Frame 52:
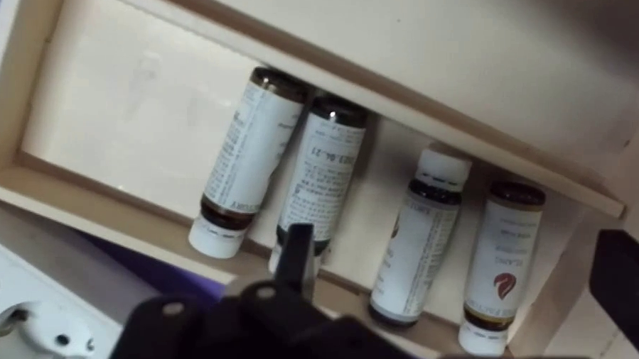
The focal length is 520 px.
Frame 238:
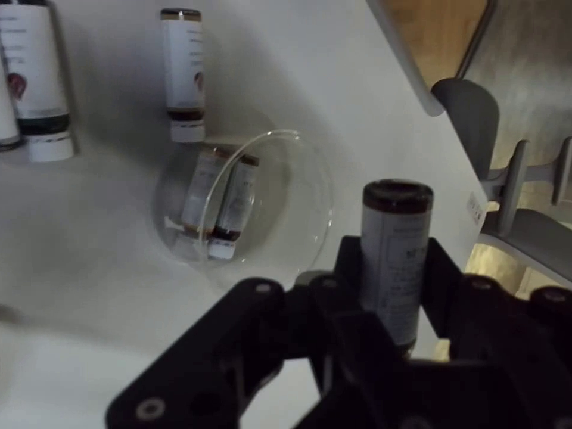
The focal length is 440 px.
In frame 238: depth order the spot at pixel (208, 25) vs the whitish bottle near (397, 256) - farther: spot at pixel (208, 25)
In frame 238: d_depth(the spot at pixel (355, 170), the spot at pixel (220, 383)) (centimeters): 37.1
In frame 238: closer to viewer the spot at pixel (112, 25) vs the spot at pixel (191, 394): spot at pixel (191, 394)
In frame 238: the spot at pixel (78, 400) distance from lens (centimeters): 29.3
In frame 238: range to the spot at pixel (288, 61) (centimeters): 35.5
